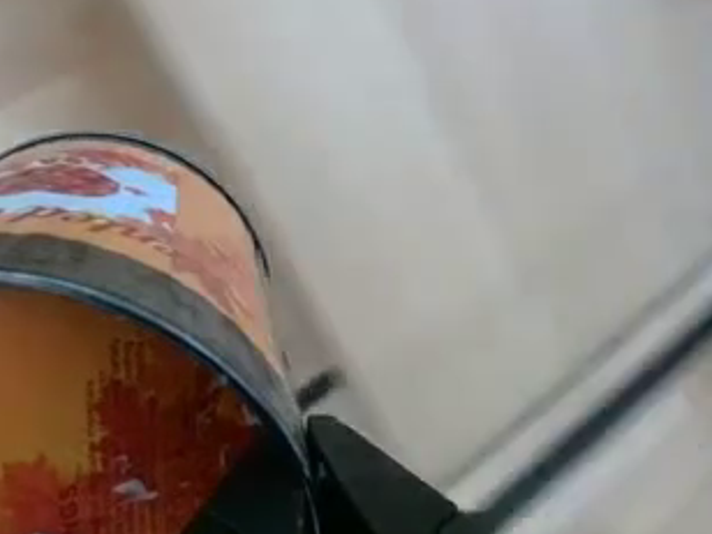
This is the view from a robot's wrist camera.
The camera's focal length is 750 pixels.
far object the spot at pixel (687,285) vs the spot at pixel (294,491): The spot at pixel (687,285)
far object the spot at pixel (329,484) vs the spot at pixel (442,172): The spot at pixel (442,172)
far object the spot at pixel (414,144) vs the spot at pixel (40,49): The spot at pixel (40,49)
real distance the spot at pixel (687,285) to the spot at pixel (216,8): 22 centimeters
